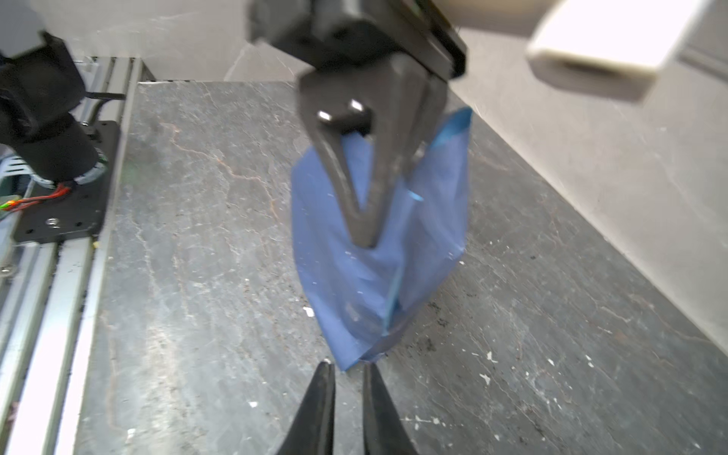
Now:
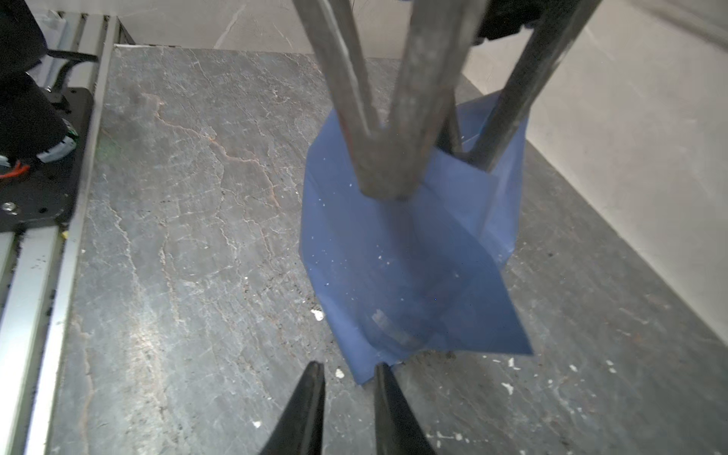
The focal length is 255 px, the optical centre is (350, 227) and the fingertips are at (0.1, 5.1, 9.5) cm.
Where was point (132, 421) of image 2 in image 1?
[147, 398]
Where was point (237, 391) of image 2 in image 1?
[236, 376]
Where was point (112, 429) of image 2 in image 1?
[132, 404]
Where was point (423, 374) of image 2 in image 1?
[404, 364]
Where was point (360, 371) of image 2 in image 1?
[344, 359]
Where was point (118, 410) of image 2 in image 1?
[137, 389]
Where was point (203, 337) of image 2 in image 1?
[208, 329]
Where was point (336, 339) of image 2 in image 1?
[324, 332]
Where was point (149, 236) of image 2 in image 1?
[164, 244]
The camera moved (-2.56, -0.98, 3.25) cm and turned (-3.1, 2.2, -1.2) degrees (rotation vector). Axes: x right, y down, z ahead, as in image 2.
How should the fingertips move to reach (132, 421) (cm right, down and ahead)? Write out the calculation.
Match in image 1: (147, 398)
Lens distortion: small
With the camera's turn undone = (147, 398) rotated by (3.1, -2.2, 1.2) degrees = (134, 379)
Shift in y = 379 − 421 = -42 px
Pixels from centre = 379 − 227 = 152 px
Depth = (focal length × move down − pixels from centre × move ahead) ÷ shift = (255 × (-0.98) − 152 × 3.25) ÷ (-42) = (-249.9 − 494) ÷ (-42) = -743.9 ÷ (-42) = 17.7 cm
Right of the camera ≈ -15.2 cm
Down from the camera ≈ 12.5 cm
From the fingertips = (right, down, depth) − fingertips = (-15.2, 12.5, 17.7) − (0.1, 5.1, 9.5) = (-15.3, 7.4, 8.2) cm
Between the fingers? no
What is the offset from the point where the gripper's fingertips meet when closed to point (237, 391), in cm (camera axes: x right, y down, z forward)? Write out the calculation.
Match in image 1: (236, 376)
Lens distortion: small
With the camera's turn undone = (236, 376) rotated by (3.1, -2.2, 1.2) degrees = (225, 358)
Shift in y = 358 − 391 = -33 px
Pixels from centre = 358 − 227 = 131 px
Depth = (focal length × move down − pixels from centre × move ahead) ÷ shift = (255 × (-0.98) − 131 × 3.25) ÷ (-33) = (-249.9 − 425.75) ÷ (-33) = -675.65 ÷ (-33) = 20.5 cm
Right of the camera ≈ -9.1 cm
Down from the camera ≈ 12.3 cm
From the fingertips = (right, down, depth) − fingertips = (-9.1, 12.3, 20.5) − (0.1, 5.1, 9.5) = (-9.2, 7.2, 11.0) cm
Between the fingers? no
